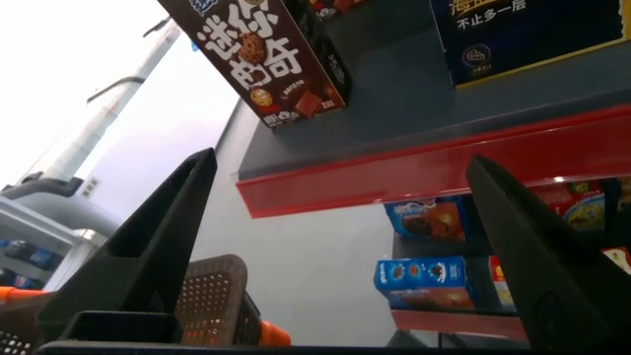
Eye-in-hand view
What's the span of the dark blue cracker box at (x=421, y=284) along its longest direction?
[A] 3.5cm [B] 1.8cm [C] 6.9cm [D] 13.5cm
[D]
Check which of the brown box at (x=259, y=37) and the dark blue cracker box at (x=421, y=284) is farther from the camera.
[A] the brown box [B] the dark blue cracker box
[B]
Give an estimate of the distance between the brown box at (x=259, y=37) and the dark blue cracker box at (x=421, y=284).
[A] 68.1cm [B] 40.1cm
[B]
